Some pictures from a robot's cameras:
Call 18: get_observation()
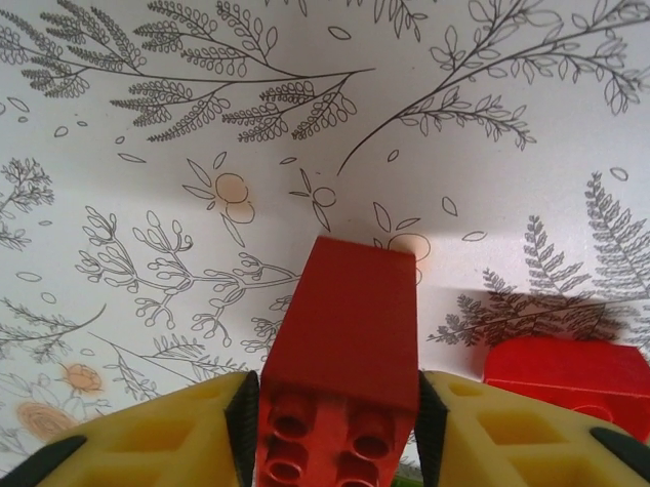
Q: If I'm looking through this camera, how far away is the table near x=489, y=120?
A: 10.1 cm
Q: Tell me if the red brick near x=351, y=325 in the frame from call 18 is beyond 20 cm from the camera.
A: No
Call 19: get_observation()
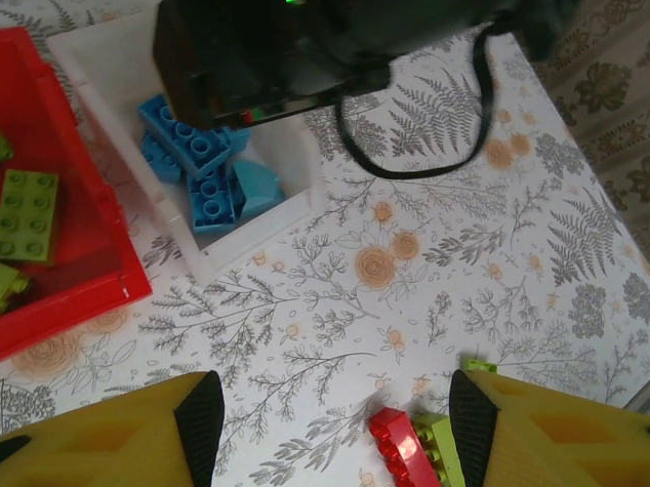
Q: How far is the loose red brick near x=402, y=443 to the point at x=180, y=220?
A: 22.9 cm
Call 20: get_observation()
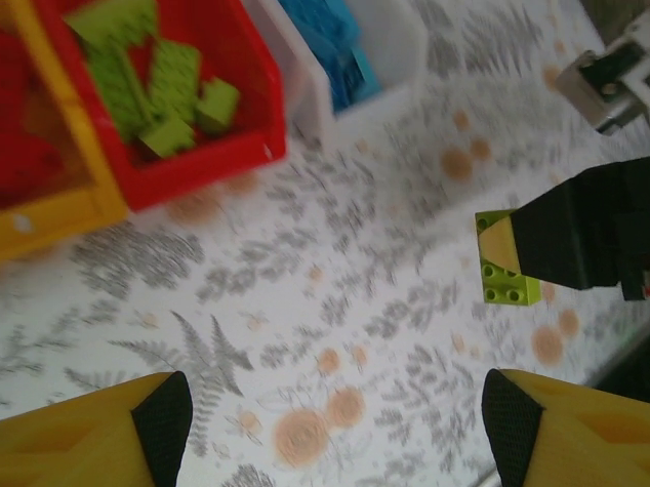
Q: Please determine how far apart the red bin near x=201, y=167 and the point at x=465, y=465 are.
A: 32.2 cm
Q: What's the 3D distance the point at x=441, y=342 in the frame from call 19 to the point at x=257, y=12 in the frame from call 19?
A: 31.5 cm
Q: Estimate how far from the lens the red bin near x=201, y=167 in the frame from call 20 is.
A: 27.6 cm
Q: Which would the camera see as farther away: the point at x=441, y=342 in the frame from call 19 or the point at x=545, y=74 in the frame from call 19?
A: The point at x=545, y=74 in the frame from call 19
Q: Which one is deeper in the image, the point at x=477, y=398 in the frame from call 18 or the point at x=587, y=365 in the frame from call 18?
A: The point at x=587, y=365 in the frame from call 18
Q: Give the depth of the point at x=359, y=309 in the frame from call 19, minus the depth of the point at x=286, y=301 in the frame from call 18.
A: 21.0 cm
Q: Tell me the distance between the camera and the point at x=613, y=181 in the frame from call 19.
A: 55.5 cm
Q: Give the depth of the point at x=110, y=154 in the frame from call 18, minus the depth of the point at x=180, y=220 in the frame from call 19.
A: -12.3 cm
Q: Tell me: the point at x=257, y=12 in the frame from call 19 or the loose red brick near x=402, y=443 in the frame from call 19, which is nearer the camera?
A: The point at x=257, y=12 in the frame from call 19
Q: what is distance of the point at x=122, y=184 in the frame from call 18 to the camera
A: 13.1 cm
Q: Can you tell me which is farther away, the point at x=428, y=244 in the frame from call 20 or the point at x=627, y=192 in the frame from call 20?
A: The point at x=428, y=244 in the frame from call 20
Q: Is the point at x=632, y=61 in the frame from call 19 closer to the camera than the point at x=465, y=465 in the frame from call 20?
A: No
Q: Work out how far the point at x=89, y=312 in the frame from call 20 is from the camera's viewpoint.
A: 26.7 cm
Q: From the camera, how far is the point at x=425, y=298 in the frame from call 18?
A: 13.2 cm
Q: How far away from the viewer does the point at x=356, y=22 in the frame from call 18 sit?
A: 9.6 cm
